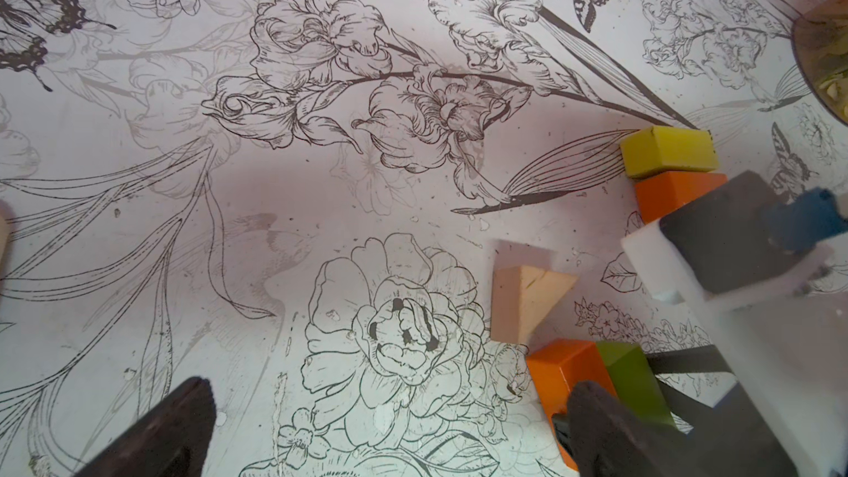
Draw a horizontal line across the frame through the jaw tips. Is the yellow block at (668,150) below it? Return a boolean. false
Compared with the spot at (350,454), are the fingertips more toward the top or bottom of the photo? top
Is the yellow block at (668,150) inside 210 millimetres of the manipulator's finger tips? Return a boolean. false
